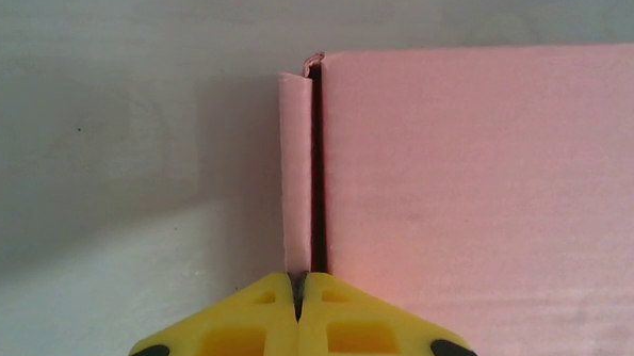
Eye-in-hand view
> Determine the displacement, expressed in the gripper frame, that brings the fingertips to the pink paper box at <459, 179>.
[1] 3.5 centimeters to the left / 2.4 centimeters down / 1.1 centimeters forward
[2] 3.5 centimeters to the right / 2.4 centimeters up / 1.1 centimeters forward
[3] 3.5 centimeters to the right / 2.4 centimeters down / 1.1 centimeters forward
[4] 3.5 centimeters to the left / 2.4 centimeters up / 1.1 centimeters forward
[2]
